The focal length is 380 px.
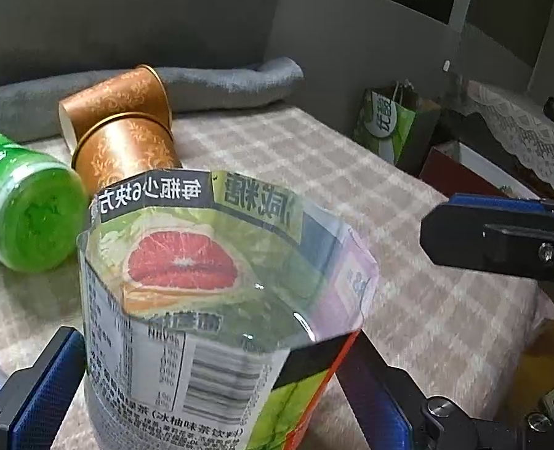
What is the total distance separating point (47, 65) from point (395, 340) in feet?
1.269

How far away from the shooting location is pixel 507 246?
0.293ft

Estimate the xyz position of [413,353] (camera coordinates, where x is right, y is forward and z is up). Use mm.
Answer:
(84, 210, -75)

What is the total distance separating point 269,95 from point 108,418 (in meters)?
0.425

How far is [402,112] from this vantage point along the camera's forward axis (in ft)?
2.218

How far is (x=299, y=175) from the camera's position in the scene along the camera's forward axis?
1.142ft

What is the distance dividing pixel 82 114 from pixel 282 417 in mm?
268

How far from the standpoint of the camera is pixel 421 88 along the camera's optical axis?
87.4cm

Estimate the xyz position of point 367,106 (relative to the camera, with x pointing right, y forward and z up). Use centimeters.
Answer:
(18.5, 71.9, 23.3)

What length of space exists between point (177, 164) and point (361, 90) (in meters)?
0.589

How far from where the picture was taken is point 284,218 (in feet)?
0.397

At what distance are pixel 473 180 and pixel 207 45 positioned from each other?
1.742 ft

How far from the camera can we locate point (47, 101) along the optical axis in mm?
290

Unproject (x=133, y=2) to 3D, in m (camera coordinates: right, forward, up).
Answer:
(-0.141, 0.331, 0.239)

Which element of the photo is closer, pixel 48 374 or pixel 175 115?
pixel 48 374

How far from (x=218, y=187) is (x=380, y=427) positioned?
0.087 meters

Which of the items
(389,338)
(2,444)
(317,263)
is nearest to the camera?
(2,444)

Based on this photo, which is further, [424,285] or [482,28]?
[482,28]

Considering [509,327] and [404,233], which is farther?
[404,233]

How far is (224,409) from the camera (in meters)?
0.075

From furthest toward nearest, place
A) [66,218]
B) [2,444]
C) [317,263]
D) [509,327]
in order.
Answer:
[509,327] > [66,218] > [317,263] > [2,444]

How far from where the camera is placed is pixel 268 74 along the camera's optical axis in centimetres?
45.0

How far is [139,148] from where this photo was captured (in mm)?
203
